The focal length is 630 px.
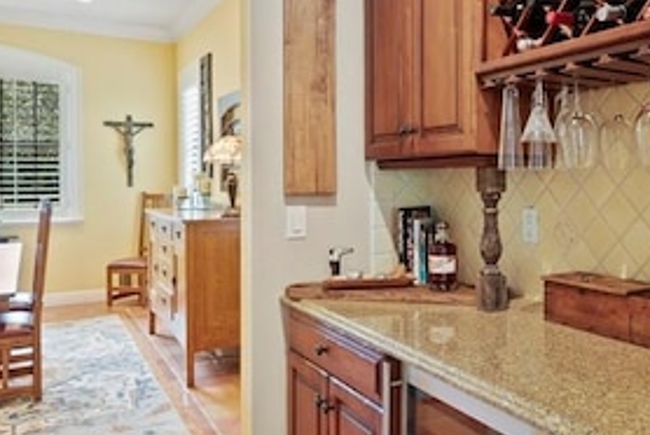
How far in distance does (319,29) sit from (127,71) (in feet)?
18.0

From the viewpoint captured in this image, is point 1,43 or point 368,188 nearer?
point 368,188

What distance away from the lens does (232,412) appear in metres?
3.91

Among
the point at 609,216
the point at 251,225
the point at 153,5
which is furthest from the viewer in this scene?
the point at 153,5

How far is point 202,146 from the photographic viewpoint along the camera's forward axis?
255 inches

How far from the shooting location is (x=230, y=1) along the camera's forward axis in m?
5.60

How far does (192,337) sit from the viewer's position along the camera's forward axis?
4398 mm

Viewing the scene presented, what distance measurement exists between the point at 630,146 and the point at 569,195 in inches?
14.3

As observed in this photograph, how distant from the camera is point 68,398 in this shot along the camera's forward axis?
14.1 ft

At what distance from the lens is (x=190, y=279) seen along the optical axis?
437cm

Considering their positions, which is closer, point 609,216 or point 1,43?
point 609,216

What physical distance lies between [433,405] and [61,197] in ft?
21.7

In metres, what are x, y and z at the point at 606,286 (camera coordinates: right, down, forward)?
(0.74, 0.18, 1.54)

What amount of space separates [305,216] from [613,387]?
1478mm

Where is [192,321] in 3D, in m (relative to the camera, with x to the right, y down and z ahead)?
(-0.77, 0.66, 4.39)

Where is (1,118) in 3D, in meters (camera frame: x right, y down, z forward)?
(-3.08, -1.02, 7.30)

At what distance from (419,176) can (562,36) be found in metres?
1.17

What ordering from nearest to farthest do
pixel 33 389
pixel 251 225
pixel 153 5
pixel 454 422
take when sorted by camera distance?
pixel 454 422, pixel 251 225, pixel 33 389, pixel 153 5

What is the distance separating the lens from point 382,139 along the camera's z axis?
7.69ft

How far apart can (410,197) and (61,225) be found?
555 centimetres

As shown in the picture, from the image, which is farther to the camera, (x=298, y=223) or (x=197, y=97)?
(x=197, y=97)

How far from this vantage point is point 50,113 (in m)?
7.41

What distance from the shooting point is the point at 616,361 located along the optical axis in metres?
1.31
